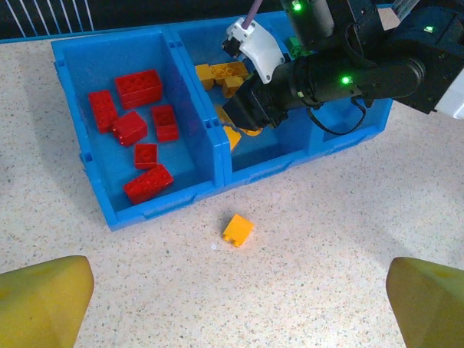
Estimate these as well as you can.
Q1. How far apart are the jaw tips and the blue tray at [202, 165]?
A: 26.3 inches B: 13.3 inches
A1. B

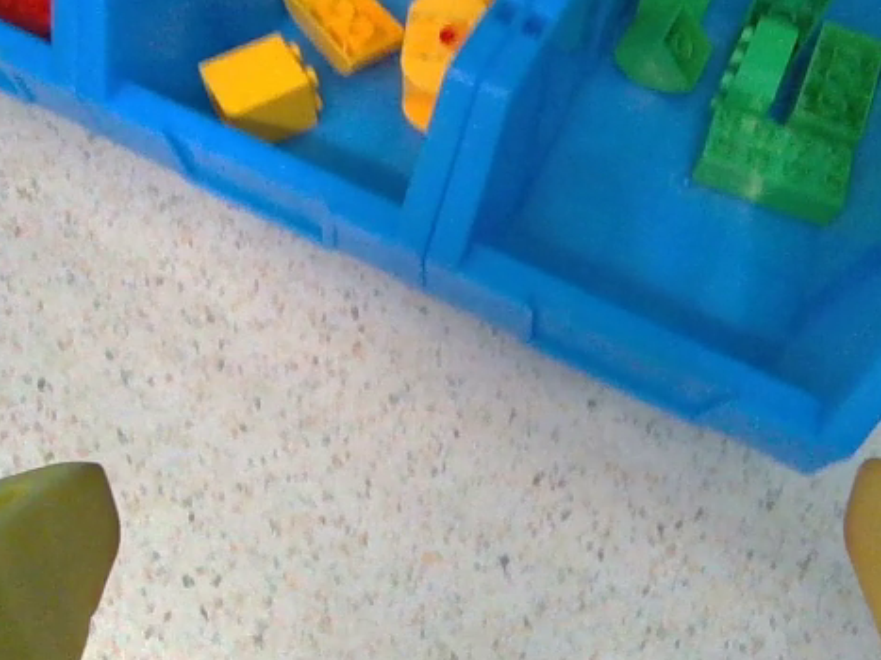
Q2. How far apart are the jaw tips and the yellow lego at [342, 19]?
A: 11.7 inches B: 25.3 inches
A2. A

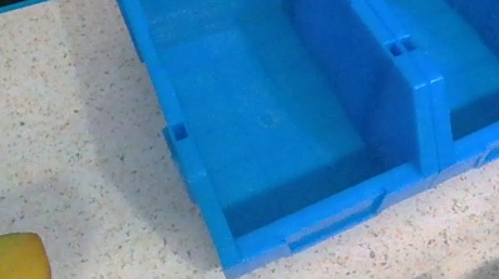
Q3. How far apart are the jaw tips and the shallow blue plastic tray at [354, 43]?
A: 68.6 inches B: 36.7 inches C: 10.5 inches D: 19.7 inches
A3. C

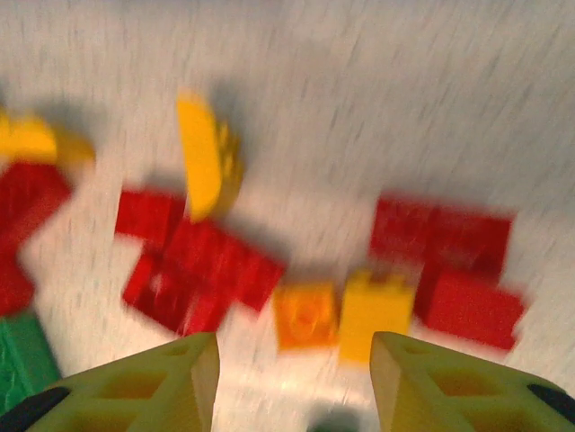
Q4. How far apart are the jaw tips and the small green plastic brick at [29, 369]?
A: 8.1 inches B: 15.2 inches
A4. A

